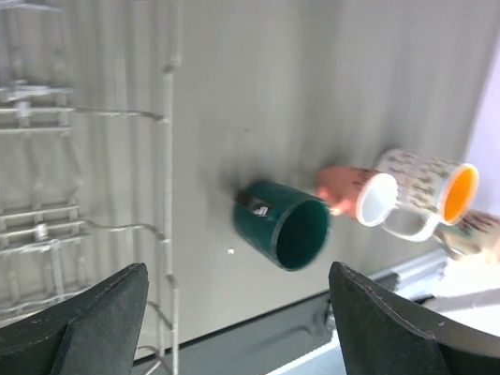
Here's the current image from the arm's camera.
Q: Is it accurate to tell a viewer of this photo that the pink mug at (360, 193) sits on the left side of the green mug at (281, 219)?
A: No.
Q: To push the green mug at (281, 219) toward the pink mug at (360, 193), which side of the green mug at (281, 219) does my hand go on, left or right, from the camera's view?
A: Left.
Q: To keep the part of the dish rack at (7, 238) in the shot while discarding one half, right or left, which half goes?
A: Right.
